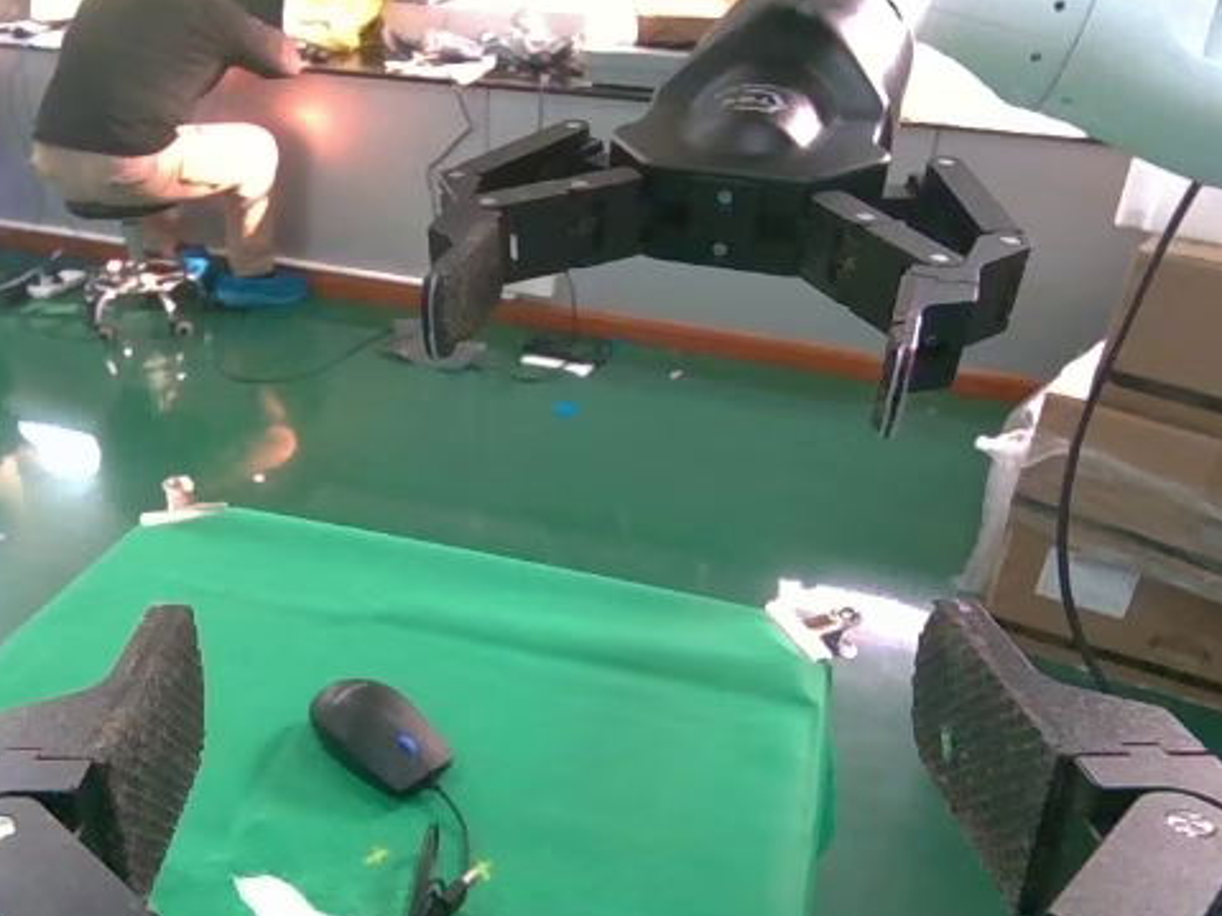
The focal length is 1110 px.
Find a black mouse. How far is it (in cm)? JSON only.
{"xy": [381, 736], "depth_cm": 71.9}
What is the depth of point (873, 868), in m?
1.64
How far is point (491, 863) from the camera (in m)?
0.67
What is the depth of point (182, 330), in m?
3.24
